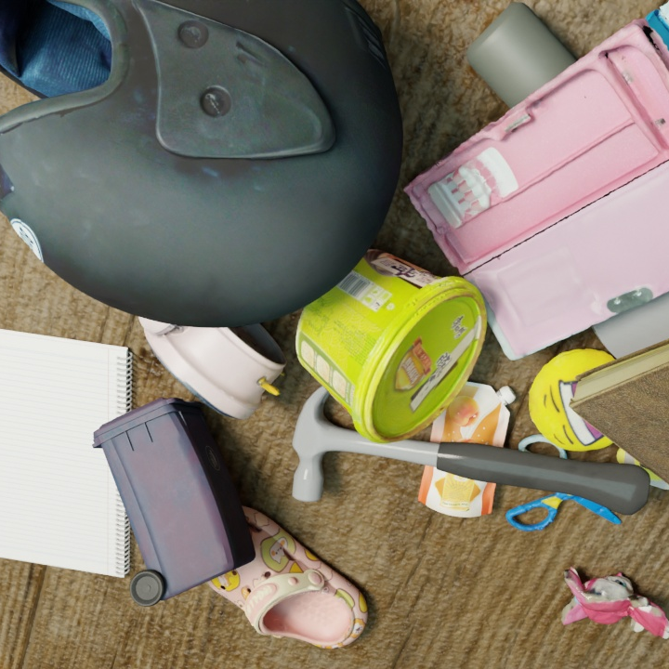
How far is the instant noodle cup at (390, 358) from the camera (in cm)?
68.3
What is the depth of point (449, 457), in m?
0.73
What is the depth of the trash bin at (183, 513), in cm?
74.9
